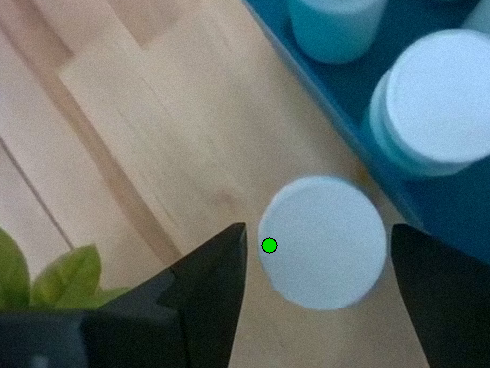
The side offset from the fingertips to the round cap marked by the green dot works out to 1.6 cm left.
